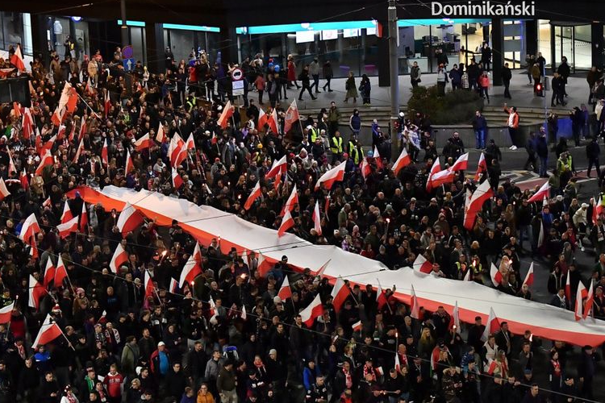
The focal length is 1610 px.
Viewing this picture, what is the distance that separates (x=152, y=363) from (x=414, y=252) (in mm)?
7611

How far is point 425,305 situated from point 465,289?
1.21 m

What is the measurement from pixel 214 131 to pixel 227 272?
44.2 feet

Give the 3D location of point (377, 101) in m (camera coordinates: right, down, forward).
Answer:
(3.03, -4.04, 64.86)

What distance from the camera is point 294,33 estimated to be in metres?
70.6

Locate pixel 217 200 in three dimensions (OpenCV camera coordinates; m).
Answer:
(-2.11, -0.03, 40.14)

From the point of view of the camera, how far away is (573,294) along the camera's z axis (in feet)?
111

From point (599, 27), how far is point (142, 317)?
131 feet

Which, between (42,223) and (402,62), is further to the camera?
(402,62)

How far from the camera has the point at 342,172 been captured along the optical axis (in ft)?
136

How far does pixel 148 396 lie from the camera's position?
2859cm

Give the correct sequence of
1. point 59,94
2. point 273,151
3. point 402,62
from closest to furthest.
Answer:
point 273,151 → point 59,94 → point 402,62

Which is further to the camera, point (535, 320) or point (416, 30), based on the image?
point (416, 30)

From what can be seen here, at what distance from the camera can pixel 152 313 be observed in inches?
1268

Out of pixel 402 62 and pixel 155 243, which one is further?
pixel 402 62

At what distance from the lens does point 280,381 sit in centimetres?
3002

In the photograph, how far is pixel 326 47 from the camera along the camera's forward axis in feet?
233

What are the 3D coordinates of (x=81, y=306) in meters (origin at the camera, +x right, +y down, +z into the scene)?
(-4.52, 2.15, 33.10)

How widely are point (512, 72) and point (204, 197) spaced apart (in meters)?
31.6

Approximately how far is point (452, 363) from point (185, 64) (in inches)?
1309

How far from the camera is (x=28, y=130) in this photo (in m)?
47.7

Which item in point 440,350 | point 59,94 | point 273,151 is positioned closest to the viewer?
point 440,350

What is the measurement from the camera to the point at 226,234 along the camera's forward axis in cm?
3800
